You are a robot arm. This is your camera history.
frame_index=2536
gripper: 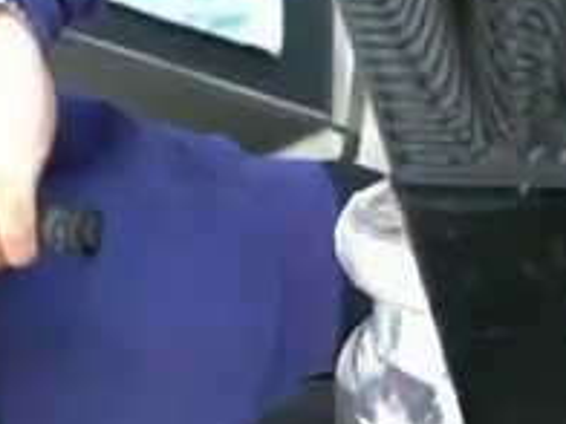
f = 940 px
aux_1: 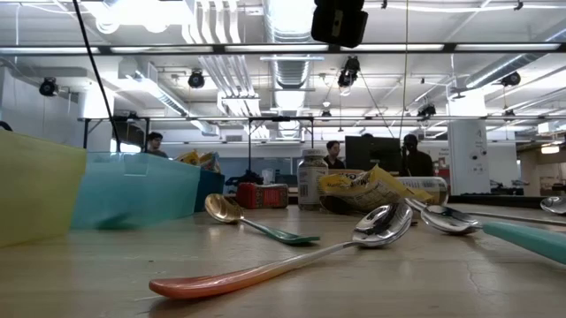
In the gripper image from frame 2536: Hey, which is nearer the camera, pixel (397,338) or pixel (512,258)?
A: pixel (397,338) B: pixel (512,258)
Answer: B: pixel (512,258)
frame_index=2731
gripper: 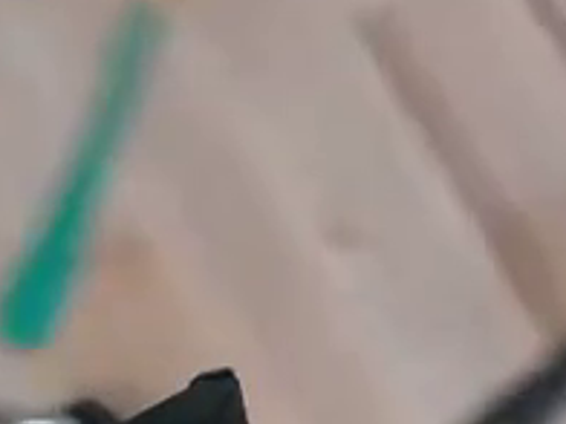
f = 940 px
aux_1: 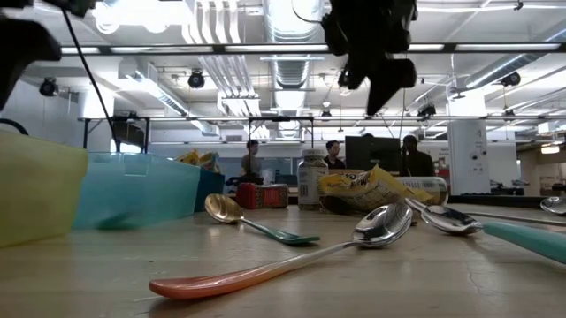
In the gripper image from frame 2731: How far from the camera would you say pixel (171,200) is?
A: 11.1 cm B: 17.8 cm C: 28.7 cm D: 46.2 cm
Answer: C: 28.7 cm
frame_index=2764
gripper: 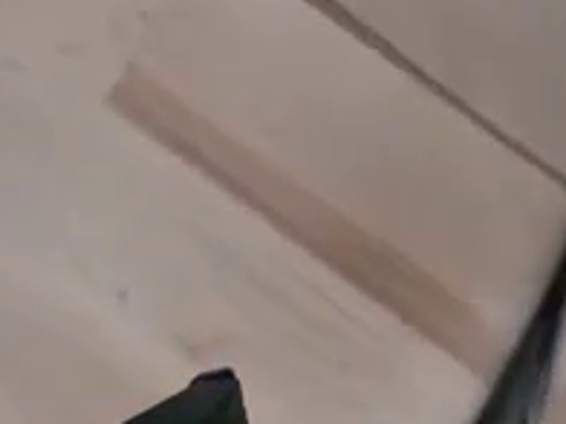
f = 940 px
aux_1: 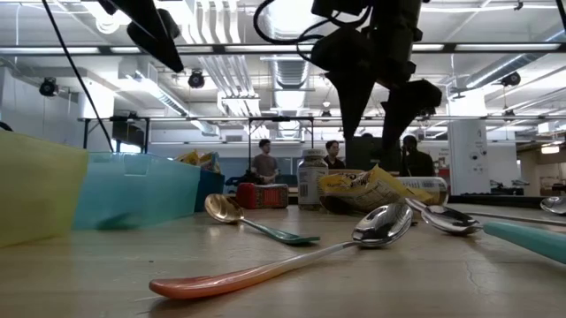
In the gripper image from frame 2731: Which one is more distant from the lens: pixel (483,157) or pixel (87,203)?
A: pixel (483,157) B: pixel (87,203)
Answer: B: pixel (87,203)
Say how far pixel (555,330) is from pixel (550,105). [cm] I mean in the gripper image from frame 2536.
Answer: 1.5 cm
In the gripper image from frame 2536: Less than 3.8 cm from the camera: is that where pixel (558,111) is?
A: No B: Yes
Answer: A: No
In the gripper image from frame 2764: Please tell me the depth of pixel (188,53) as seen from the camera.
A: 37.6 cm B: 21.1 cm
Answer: B: 21.1 cm
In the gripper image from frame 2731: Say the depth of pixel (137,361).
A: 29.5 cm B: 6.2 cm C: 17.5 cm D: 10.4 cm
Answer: A: 29.5 cm
